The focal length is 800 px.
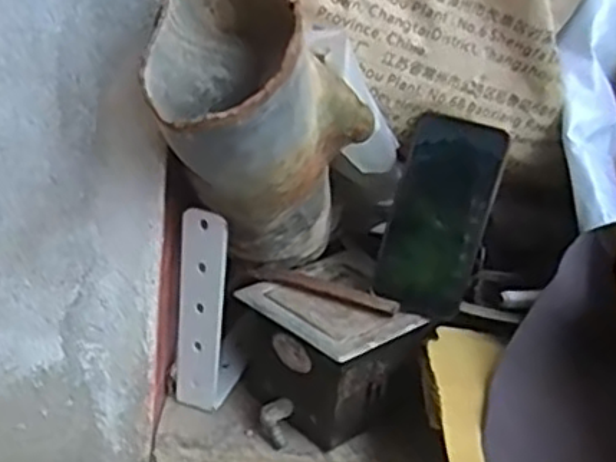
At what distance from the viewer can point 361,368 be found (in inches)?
26.73

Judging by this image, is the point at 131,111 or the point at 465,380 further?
the point at 465,380

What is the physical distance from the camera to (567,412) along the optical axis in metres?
0.645

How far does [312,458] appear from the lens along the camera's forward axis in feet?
2.273

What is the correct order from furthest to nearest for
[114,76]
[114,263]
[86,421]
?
[86,421], [114,263], [114,76]

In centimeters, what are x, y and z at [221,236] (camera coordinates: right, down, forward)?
(-7.0, 0.4, 64.5)

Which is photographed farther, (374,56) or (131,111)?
(374,56)

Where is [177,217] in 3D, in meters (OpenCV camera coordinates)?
(-0.103, -0.011, 0.628)

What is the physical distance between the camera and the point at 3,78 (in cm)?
54.9

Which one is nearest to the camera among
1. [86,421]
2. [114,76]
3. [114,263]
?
[114,76]

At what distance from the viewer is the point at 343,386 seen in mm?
672

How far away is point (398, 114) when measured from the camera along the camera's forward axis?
2.289 feet

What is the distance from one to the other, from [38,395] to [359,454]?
284mm

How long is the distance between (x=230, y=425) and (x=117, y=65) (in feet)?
1.114

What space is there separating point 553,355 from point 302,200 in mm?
240

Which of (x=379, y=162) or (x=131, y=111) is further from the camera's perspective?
(x=379, y=162)

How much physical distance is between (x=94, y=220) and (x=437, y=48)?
31.2cm

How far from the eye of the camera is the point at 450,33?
2.222ft

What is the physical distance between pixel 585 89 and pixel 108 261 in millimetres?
442

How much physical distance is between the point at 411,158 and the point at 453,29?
11.0cm

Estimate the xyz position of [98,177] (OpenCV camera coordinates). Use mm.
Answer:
(-154, -40, 583)

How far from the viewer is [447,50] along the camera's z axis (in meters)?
0.680

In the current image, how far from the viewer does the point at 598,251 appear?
709 millimetres
